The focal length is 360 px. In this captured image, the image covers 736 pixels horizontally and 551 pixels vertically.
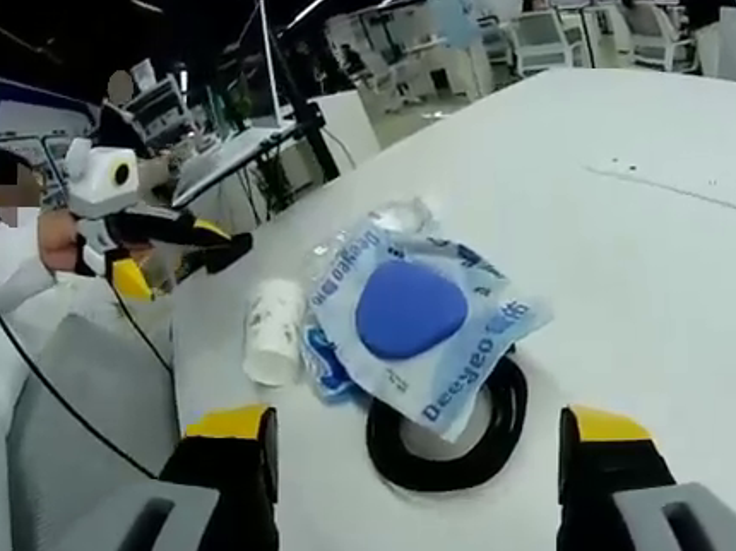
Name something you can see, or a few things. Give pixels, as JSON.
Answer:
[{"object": "table", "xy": [735, 329]}, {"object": "coil", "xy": [445, 440]}]

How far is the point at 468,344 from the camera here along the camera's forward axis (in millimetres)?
211

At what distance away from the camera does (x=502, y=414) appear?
20.5cm

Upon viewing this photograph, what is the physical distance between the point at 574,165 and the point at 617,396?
343 millimetres

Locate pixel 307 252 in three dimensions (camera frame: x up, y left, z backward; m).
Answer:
(0.032, 0.087, -0.512)

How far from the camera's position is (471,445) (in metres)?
0.21

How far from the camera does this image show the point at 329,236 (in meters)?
0.52

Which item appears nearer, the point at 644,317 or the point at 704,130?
the point at 644,317

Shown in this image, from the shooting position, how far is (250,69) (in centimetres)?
67.5

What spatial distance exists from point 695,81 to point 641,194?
1.952ft

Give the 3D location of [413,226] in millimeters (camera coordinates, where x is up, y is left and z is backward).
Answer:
(54, -50, -394)

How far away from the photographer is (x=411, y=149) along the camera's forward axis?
0.69m

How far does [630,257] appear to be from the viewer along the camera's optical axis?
25.8 cm

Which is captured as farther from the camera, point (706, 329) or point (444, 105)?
point (444, 105)

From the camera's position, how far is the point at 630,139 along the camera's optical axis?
1.322ft

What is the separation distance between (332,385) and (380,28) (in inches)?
218.63

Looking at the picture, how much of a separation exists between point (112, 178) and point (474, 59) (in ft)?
12.43

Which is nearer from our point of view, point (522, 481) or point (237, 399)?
point (522, 481)
